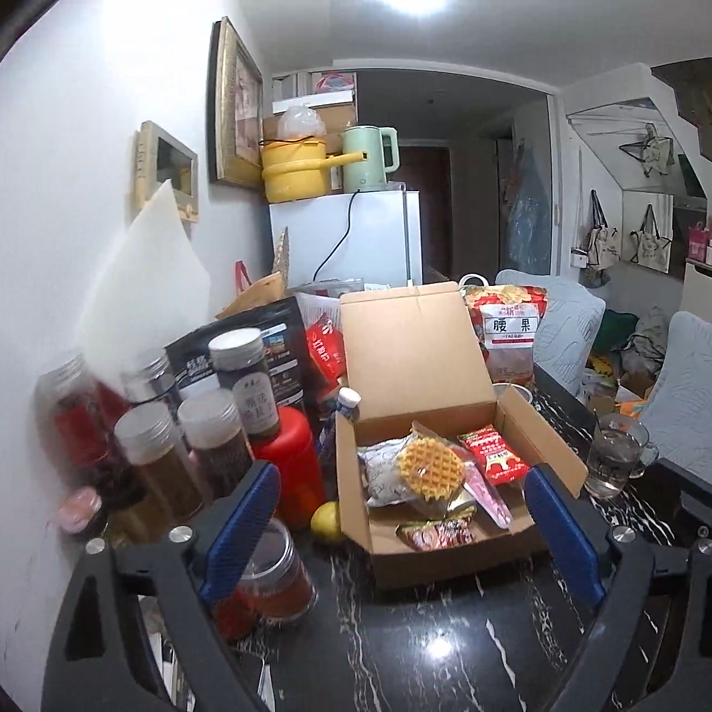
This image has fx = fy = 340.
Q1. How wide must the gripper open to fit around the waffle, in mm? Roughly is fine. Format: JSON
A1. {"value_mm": 87}

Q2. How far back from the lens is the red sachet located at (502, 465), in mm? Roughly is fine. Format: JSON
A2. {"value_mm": 430}

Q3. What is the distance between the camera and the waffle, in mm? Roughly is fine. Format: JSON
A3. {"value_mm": 408}

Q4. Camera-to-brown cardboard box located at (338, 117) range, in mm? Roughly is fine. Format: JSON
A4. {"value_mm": 988}

